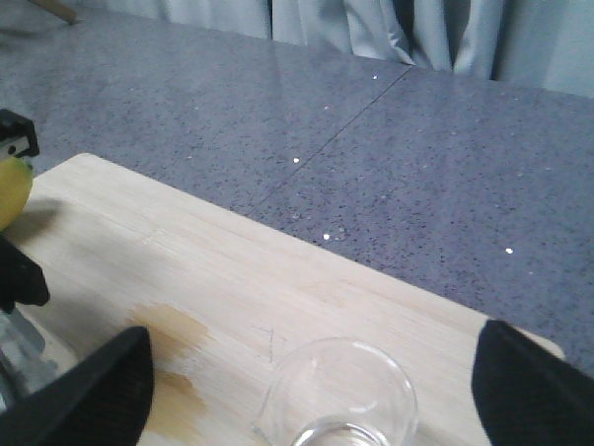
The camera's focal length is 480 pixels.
### what is distance of the cup @ (338, 411) to the camera
In mm, please. Just the number.
188

### what is distance of the wooden cutting board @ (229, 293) to the camera
In mm, please. Just the number.
273

### Given the wrist camera frame, should the end effector be moved up or down to point directly at the cup @ (338, 411)?
down

### If you want to line up with the wooden cutting board, is it a left or a right move?
left

